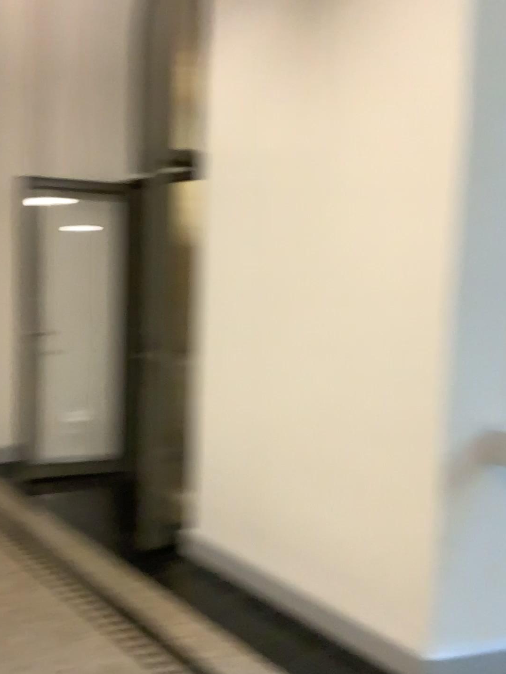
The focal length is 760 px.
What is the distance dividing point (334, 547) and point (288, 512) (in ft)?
1.00

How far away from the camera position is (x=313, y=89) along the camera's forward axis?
316cm

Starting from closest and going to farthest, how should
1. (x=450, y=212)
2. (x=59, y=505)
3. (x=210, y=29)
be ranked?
(x=450, y=212) < (x=210, y=29) < (x=59, y=505)

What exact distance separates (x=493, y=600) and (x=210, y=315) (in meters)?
1.84

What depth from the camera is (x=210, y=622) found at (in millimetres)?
3188

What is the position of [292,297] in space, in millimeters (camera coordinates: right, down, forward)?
(170, -172, 3300)

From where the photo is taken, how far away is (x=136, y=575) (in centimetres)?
369

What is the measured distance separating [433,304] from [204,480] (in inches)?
66.2

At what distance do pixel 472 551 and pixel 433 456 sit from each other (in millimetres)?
416

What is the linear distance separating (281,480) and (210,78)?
198 centimetres

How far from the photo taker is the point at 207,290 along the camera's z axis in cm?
383

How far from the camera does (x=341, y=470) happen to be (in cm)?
307

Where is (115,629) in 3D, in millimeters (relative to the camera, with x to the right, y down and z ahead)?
(-567, 1206, 3077)

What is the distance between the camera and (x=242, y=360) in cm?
360

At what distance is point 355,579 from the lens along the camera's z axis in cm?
301

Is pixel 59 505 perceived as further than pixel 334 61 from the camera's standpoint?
Yes

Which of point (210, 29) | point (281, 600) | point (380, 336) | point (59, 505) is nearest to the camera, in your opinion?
point (380, 336)

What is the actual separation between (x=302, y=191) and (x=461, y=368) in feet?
3.45

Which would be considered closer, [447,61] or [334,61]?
[447,61]

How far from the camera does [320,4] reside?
312 cm

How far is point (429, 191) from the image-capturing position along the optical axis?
2.71m

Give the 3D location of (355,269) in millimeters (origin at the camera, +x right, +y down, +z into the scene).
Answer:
(404, -267, 2994)
